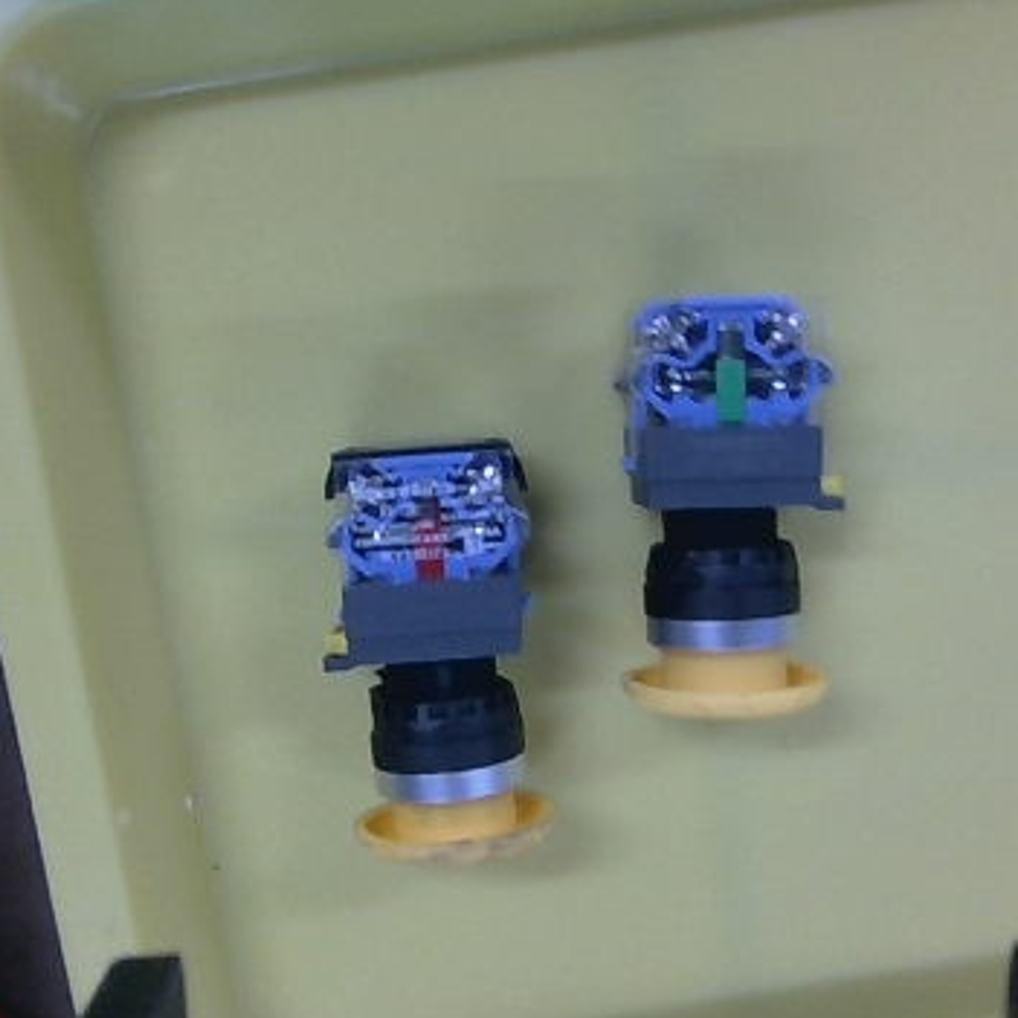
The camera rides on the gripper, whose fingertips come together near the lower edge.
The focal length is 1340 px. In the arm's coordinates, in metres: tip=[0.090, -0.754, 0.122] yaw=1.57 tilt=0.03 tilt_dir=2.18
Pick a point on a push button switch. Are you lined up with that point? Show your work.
Push button switch: at (436, 648)
Going straight down, the gripper lands at: (537, 742)
Error right in the picture ≈ -0.020 m
Error up in the picture ≈ 0.026 m
Picture right, in the arm's axes = (cos(yaw), sin(yaw)) = (cos(1.57), sin(1.57)) = (0.001, 1.000)
Picture up, in the arm's axes = (-sin(yaw), cos(yaw)) = (-1.000, 0.001)
Move = error right × picture right + error up × picture up = -0.020 × (0.001, 1.000) + 0.026 × (-1.000, 0.001) = (-0.026, -0.020) m
Target = tip + move = (0.090, -0.754) + (-0.026, -0.020) = (0.064, -0.774) m
Length of the move = √((-0.026)² + (-0.020)²) = 0.033 m
Lined up (within 0.02 m)? 0.033 ≥ 0.02, so no
